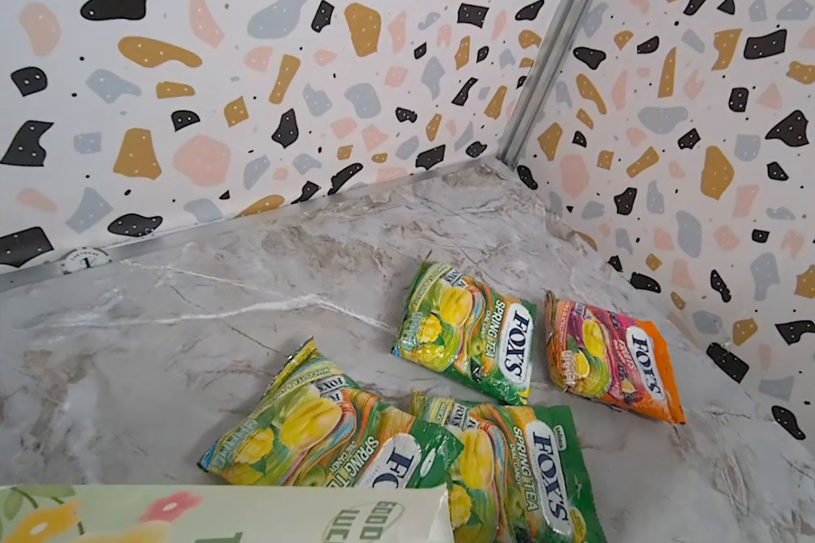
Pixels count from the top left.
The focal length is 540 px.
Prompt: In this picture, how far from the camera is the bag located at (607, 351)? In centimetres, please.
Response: 59.4 cm.

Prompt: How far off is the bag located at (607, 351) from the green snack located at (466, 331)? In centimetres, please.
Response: 16.4 cm.

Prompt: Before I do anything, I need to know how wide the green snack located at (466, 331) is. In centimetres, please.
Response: 13.9 cm.

